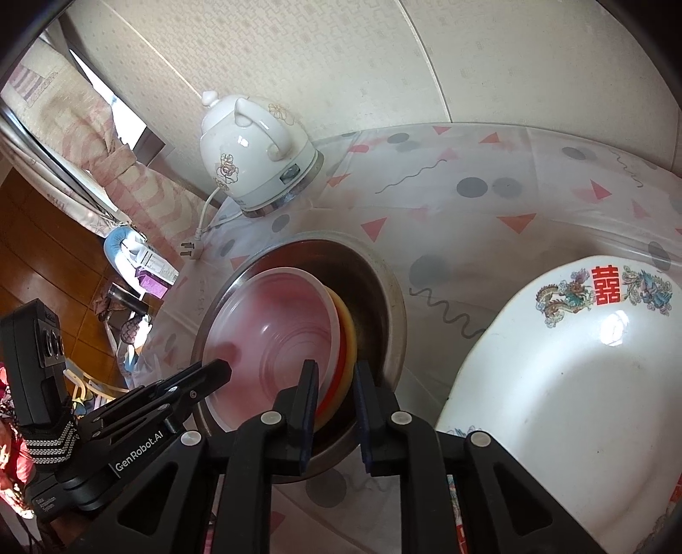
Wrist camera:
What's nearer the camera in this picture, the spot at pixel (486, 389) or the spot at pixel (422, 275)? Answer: The spot at pixel (486, 389).
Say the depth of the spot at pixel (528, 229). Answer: ~0.158 meters.
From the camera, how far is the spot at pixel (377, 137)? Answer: ~0.317 meters.
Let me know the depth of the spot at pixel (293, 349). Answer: ~0.180 meters.
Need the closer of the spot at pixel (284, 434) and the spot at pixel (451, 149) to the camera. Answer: The spot at pixel (284, 434).
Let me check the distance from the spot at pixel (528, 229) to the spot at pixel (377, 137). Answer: ~0.251 meters.
